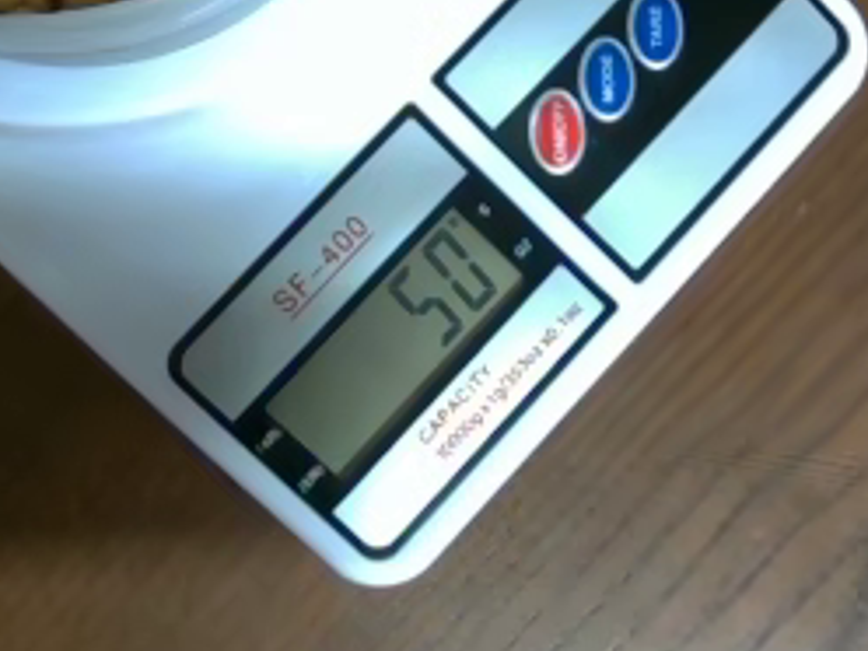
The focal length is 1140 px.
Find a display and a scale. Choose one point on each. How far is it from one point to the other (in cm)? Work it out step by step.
Display: at (446, 292), depth ≈ 21.4 cm
Scale: at (358, 211), depth ≈ 21.2 cm
Offset in the image plane ≈ 2.2 cm
Depth offset = 21.4 - 21.2 = 0.2 cm
Total distance = √(offset in the image plane² + depth offset²) = √(2.2² + 0.2²) = 2.2 cm
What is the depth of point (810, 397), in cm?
23.5
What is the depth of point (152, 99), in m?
0.199
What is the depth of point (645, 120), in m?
0.221
